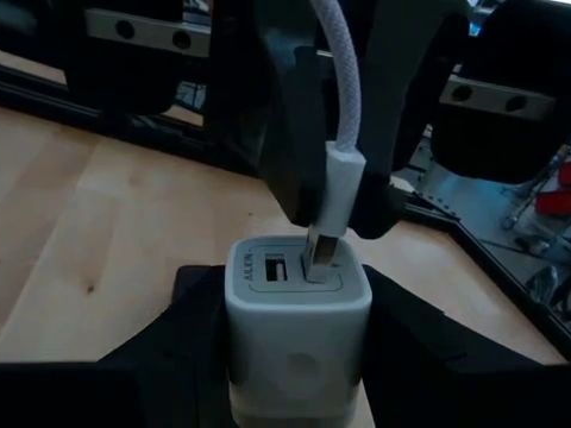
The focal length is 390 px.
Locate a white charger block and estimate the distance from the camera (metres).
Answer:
(297,312), 0.080 metres

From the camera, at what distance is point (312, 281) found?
8.7cm

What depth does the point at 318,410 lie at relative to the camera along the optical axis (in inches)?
3.52

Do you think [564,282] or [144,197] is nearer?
[144,197]

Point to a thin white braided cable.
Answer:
(340, 82)

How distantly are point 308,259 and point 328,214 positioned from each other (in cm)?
1.2

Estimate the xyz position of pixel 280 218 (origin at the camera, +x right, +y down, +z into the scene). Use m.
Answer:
(-0.007, 0.005, 0.435)

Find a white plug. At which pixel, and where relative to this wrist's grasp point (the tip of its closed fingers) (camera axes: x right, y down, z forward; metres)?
(336, 178), offset (0.010, -0.027, -0.028)

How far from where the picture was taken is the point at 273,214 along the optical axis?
0.434 metres

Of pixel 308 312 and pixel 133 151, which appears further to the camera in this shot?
pixel 133 151

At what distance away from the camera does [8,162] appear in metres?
0.315

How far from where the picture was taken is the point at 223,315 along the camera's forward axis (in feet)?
0.257

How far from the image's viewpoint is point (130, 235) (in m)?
0.305

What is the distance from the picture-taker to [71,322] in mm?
219

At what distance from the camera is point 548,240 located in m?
3.846

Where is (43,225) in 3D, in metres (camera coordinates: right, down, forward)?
(-0.183, 0.009, 0.273)

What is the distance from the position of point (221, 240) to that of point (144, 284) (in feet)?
0.322

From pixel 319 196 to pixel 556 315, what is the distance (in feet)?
1.680

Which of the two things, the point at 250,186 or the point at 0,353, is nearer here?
the point at 0,353

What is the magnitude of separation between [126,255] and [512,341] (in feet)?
1.295
